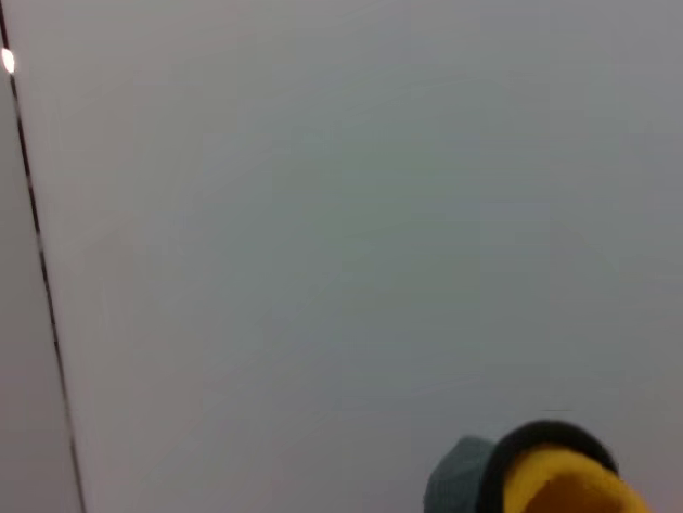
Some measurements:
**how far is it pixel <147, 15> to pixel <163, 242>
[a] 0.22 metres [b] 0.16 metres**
[b]

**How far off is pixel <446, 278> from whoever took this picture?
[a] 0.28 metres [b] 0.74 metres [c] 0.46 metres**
[c]

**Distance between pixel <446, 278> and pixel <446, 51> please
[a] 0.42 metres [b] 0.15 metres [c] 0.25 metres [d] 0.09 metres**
[b]

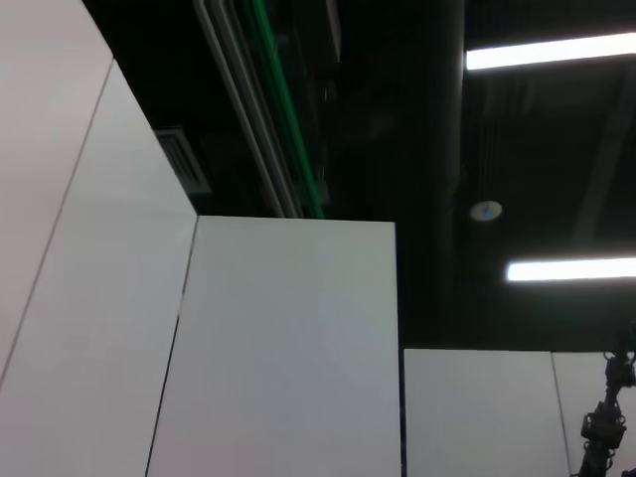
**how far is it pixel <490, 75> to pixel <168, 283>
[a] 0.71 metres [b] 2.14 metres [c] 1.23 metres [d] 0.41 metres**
[b]

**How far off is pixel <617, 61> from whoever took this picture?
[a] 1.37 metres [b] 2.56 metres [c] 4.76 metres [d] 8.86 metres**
[b]

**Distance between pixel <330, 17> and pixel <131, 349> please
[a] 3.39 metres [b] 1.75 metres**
[b]

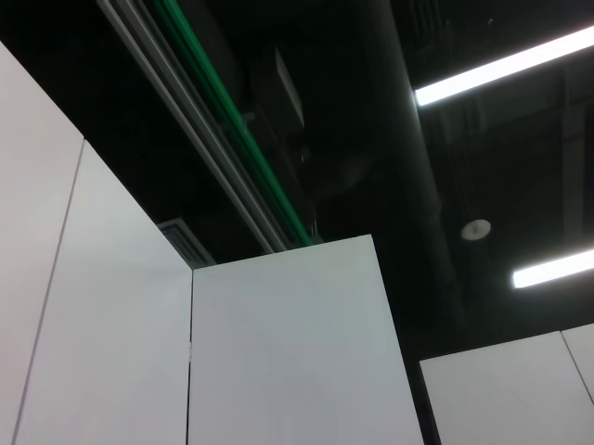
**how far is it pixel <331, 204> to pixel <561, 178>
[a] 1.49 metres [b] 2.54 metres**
[a]

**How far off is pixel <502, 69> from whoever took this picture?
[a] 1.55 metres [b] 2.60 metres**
[b]

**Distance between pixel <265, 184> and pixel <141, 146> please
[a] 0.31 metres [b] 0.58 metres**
[b]

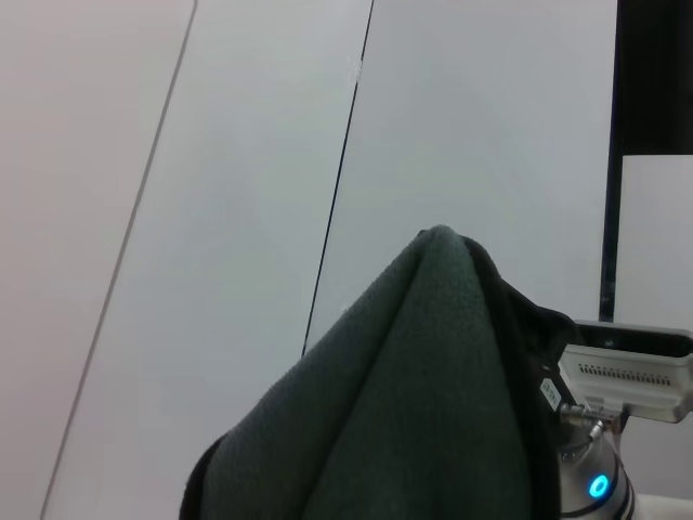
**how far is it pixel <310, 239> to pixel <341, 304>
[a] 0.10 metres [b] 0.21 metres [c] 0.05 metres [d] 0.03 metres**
[a]

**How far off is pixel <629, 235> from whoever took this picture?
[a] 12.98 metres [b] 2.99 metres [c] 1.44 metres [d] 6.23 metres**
[c]

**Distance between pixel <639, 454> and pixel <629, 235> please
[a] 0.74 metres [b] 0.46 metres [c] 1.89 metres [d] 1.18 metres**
[b]

